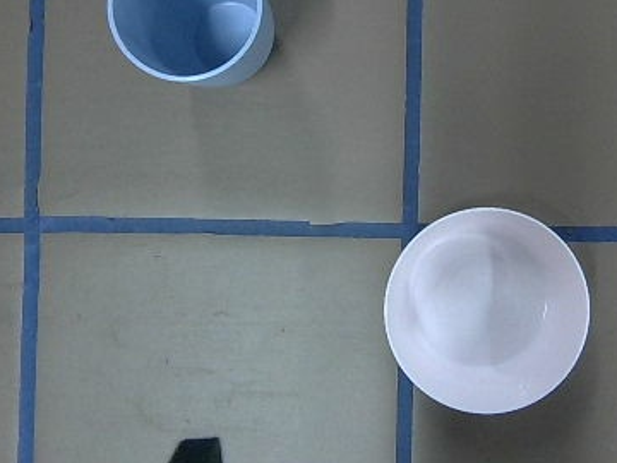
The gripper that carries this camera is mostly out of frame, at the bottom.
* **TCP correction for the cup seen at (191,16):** 5.7 inches left, 4.4 inches up.
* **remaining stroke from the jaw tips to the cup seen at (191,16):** 13.9 inches.
